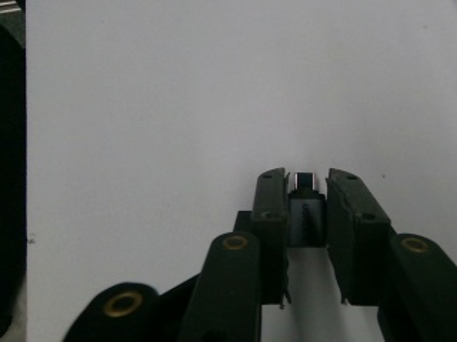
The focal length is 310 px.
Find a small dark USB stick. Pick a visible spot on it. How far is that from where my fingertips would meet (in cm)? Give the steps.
Where the fingertips would meet: pixel (299, 188), depth ≈ 11.2 cm
Small dark USB stick: pixel (306, 200), depth ≈ 9.0 cm
Forward = object depth − fingertip depth = 9.0 − 11.2 = -2.2 cm
Right of the fingertips ≈ 0.0 cm
Down from the fingertips ≈ 0.2 cm
Total distance = √(forward² + right² + down²) = √((-2.2)² + 0.0² + 0.2²) = 2.2 cm
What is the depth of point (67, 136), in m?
0.123
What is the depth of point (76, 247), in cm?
11.0
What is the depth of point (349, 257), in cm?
7.2
